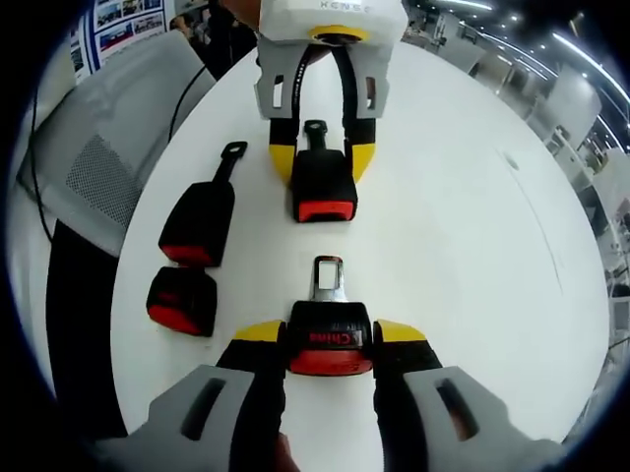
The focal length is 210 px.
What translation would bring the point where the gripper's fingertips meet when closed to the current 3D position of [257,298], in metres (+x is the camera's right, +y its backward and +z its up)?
(-0.049, -0.012, 0.017)

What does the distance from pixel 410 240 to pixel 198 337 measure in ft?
0.616

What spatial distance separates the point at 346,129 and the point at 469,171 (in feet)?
0.672

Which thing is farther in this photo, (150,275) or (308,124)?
(308,124)

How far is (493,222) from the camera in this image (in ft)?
0.634

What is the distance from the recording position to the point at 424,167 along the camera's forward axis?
0.222 metres

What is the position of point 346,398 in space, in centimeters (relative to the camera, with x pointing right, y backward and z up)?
(1.7, -10.6, -10.8)

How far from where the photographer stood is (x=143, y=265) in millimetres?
137

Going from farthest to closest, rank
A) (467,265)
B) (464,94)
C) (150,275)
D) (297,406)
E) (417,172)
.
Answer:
(464,94), (417,172), (467,265), (150,275), (297,406)

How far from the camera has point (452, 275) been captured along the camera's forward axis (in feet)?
0.511

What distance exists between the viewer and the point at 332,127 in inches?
9.42

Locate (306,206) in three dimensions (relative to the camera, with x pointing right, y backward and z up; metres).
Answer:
(-0.011, -0.155, 0.022)

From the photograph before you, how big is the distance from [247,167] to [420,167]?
0.197m

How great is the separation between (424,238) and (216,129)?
289 millimetres

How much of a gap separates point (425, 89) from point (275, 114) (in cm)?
43.3

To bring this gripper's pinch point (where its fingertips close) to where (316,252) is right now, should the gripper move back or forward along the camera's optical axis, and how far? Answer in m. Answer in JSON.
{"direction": "forward", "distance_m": 0.033}

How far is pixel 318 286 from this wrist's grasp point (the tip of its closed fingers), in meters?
0.031

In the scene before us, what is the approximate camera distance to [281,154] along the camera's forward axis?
0.160 metres

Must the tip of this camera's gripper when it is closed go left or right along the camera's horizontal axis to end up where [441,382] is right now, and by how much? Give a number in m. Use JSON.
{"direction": "right", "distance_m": 0.037}

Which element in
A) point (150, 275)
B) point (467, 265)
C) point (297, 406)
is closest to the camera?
point (297, 406)

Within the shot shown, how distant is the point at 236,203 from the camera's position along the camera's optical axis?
17.7cm

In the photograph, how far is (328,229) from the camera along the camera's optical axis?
16.9 cm

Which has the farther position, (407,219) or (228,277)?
(407,219)

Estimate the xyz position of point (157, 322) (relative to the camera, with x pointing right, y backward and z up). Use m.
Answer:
(-0.117, -0.105, -0.062)

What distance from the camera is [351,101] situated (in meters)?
0.138

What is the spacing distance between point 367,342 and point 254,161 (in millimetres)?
197

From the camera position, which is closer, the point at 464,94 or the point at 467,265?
the point at 467,265
